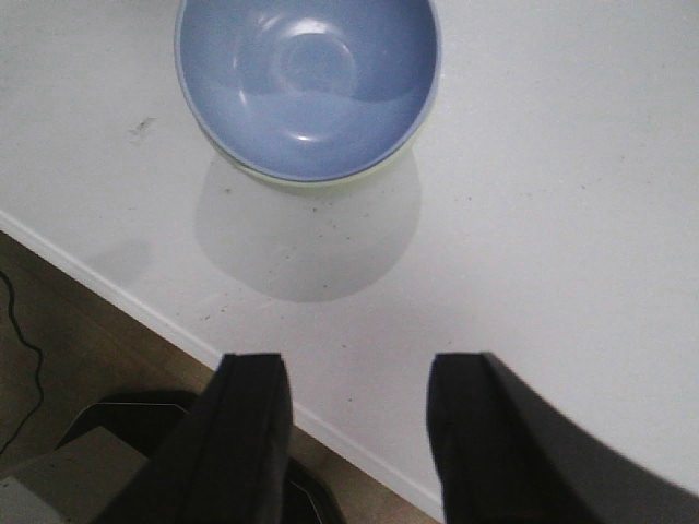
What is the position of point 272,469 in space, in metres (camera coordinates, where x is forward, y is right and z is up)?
(0.093, -0.013, -0.038)

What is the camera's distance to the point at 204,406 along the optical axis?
9.4 cm

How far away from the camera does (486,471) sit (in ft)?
0.268

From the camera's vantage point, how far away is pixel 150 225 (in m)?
0.330

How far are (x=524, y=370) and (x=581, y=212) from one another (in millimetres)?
102

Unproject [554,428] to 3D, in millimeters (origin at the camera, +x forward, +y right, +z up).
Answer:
(83, 32, -27)

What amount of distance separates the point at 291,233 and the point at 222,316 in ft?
0.208

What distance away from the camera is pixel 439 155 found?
0.338 meters

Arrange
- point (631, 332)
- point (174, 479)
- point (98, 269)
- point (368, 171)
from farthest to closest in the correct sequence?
1. point (98, 269)
2. point (631, 332)
3. point (368, 171)
4. point (174, 479)

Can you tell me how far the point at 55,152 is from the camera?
34.7 cm

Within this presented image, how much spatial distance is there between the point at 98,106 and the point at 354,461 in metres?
0.274

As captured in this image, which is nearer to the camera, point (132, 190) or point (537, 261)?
point (537, 261)

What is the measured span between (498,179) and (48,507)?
2.553ft

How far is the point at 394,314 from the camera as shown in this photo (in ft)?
1.012

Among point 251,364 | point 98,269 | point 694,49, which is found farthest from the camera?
point 694,49

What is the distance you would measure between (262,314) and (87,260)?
0.368ft

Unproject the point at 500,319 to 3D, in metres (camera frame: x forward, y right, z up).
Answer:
(0.305, 0.088, -0.040)

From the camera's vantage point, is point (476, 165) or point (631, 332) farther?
point (476, 165)

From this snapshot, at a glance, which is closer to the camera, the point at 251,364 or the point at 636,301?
the point at 251,364

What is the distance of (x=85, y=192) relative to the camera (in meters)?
0.338

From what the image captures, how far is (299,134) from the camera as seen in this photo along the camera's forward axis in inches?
13.02

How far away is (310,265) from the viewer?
1.046 feet

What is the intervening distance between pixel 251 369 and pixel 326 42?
277 mm
